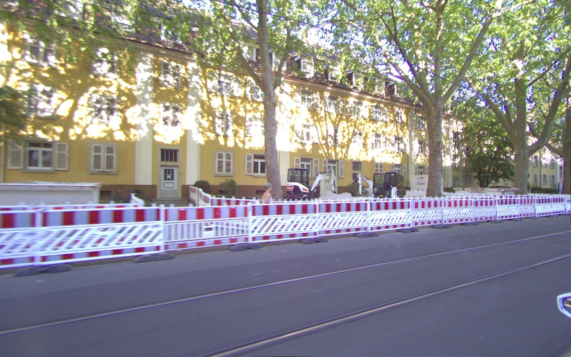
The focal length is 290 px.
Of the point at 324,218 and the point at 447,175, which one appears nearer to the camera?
the point at 324,218

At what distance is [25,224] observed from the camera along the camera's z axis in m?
5.21

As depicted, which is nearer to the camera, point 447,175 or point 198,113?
point 198,113

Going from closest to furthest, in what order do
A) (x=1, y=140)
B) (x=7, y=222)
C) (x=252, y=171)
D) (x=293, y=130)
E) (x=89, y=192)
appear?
(x=7, y=222) → (x=89, y=192) → (x=1, y=140) → (x=252, y=171) → (x=293, y=130)

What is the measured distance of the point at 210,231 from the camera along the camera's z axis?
6.91 meters

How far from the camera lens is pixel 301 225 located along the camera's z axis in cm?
982

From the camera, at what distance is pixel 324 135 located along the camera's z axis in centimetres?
2712

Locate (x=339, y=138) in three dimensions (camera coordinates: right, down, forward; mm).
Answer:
(4953, -3863, 28091)

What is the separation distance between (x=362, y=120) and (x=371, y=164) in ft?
14.3

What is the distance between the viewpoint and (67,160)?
17394mm

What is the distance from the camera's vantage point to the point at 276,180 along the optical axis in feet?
37.9

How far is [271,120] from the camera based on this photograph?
38.0 ft

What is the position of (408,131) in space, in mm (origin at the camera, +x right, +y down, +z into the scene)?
(13722, -5321, 33189)

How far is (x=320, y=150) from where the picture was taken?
26.9 m

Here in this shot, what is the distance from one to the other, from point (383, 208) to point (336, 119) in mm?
19136

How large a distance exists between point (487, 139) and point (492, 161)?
8.86ft

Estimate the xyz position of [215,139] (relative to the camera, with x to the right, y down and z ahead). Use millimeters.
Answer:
(-5420, -2998, 21925)

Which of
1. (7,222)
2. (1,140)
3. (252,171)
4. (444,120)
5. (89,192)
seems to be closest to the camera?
(7,222)

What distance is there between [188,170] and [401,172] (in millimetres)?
22901

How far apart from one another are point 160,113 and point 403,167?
2524cm

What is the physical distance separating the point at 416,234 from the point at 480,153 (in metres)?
34.6

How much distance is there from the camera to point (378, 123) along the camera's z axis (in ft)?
101

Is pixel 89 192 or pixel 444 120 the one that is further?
pixel 444 120
